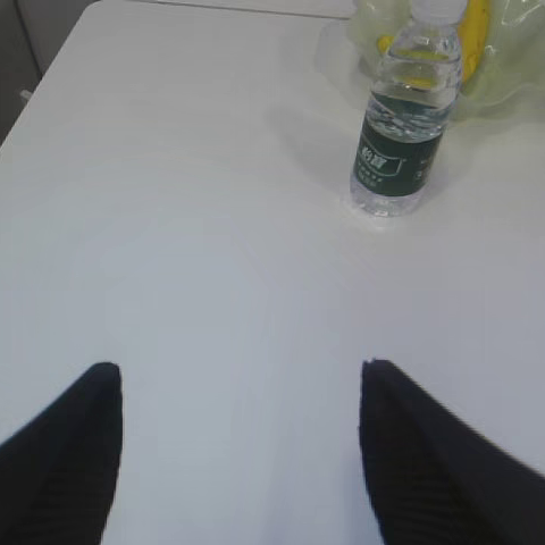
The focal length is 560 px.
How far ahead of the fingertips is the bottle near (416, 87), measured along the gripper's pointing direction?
28.4 centimeters
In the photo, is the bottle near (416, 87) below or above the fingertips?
Above
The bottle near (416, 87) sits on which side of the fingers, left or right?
Right
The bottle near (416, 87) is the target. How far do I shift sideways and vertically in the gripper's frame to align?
Right 11.8 centimeters, up 4.2 centimeters
